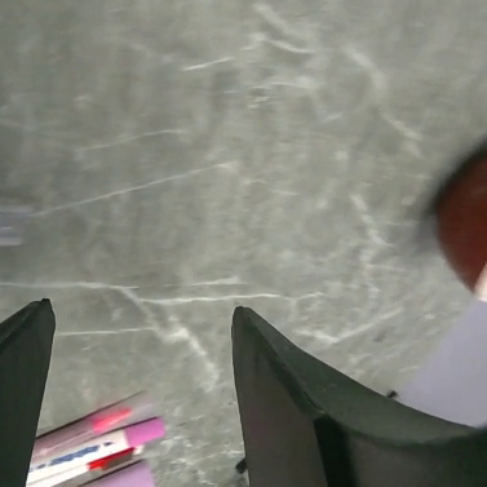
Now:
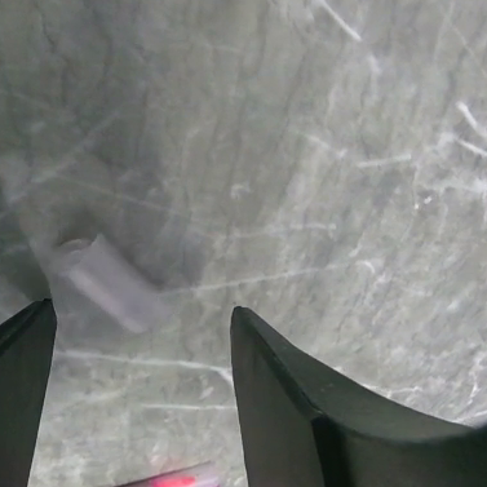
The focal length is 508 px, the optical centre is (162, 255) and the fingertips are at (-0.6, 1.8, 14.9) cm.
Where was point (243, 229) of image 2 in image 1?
[99, 140]
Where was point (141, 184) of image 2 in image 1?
out of view
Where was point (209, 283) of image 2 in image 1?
[84, 197]
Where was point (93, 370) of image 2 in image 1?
out of view
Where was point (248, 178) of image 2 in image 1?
[89, 89]
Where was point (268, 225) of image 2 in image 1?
[121, 134]
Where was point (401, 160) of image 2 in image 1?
[224, 62]
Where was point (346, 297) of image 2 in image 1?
[219, 202]
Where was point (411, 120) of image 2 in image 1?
[219, 23]
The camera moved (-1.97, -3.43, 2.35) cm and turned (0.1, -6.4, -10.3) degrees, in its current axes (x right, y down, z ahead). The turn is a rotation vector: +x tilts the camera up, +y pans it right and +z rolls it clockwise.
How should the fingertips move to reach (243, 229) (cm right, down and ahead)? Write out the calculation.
Match in image 1: (99, 140)
Lens distortion: small
With the camera's turn undone = (99, 140) rotated by (-0.1, 6.4, 10.3) degrees = (177, 137)
Shift in y = 137 - 229 = -92 px
Pixels from centre = 137 - 255 = -118 px
Depth = (focal length * move down - pixels from centre * move ahead) / shift = (508 * (-3.43) - (-118) * 2.35) / (-92) = (-1742.44 - (-277.3)) / (-92) = -1465.14 / (-92) = 15.9 cm
Right of the camera = (x - centre x) * depth / focal length = (243 - 162) * 15.9 / 508 = 2.5 cm
Down from the camera = (y - centre y) * depth / focal length = (229 - 255) * 15.9 / 508 = -0.8 cm
From the fingertips = (right, down, depth) - fingertips = (2.5, -0.8, 15.9) - (-0.6, 1.8, 14.9) = (3.1, -2.6, 1.0) cm
If I closed now, would that point be between the fingertips? no
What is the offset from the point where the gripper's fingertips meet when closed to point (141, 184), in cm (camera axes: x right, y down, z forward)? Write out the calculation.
Match in image 1: out of view, so can't triangulate
Estimated depth: about 13.2 cm
Right of the camera = (x - centre x) * depth / focal length = (141 - 162) * 13.2 / 508 = -0.5 cm
Down from the camera = (y - centre y) * depth / focal length = (184 - 255) * 13.2 / 508 = -1.8 cm
From the fingertips = (right, down, depth) - fingertips = (-0.5, -1.8, 13.2) - (-0.6, 1.8, 14.9) = (0.1, -3.6, -1.7) cm
If I closed now, would that point be between the fingertips? no
